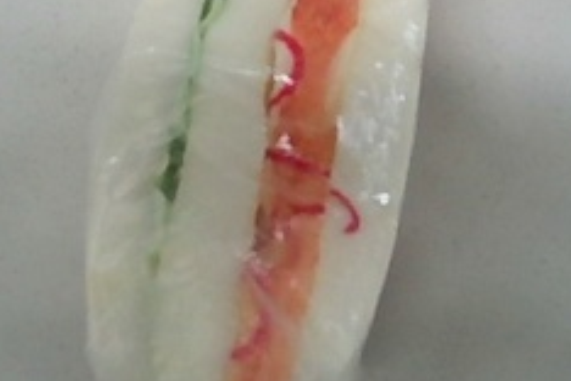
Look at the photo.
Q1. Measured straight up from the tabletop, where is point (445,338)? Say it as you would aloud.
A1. zero centimetres

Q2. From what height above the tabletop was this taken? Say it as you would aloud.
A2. twenty-two centimetres

